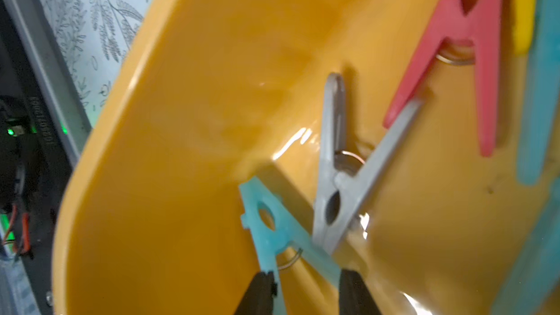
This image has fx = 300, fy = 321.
Using the gripper's own axes, the move from the fingertips to the red clothespin at (464, 28) is 1.7 inches to the right, 2.8 inches up and 0.9 inches forward.
The grey clothespin at (343, 189) lies ahead of the gripper tips, along the gripper axis, by 0.7 inches.
For a straight-on approach to the grey clothespin at (343, 189), shift the end effector 0.5 inches to the right and 0.9 inches up.
